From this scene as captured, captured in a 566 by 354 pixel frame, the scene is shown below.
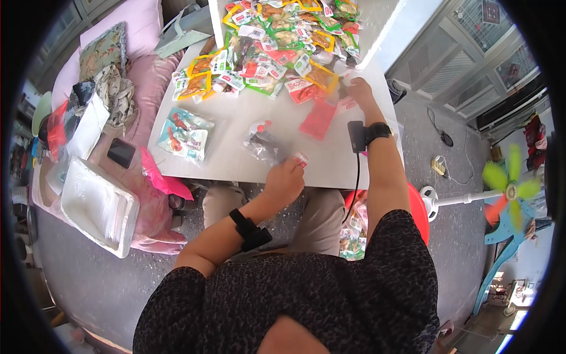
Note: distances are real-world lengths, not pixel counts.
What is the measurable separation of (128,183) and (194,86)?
387 millimetres

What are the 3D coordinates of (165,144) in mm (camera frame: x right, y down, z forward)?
(-329, -91, 417)

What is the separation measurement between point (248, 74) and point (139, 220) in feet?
1.847

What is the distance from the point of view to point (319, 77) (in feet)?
1.580

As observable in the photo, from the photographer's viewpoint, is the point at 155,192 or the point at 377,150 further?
the point at 155,192

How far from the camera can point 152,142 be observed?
418mm

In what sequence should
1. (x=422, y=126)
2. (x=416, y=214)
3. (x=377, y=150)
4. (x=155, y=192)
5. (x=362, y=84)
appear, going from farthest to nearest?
(x=422, y=126) > (x=416, y=214) > (x=155, y=192) > (x=362, y=84) > (x=377, y=150)

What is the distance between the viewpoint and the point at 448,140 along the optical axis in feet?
3.704

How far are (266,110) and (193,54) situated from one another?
0.377m

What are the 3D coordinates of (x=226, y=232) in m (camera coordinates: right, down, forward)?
(-0.109, 0.103, 0.317)

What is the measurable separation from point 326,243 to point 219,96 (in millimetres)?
509

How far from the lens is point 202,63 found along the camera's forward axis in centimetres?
44.2

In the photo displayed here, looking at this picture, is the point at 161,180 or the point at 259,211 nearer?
the point at 259,211

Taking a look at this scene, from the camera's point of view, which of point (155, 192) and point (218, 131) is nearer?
point (218, 131)

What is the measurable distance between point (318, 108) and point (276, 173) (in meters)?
0.235

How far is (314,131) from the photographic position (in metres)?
0.462

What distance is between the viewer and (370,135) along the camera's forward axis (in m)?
0.358

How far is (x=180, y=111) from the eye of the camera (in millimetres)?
424

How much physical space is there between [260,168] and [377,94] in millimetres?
482

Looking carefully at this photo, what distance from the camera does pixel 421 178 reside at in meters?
1.041

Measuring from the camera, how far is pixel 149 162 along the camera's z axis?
40.6 cm

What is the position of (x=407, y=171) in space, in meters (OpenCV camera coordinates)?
(0.848, -0.038, 1.032)

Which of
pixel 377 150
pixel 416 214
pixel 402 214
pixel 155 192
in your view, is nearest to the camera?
pixel 402 214
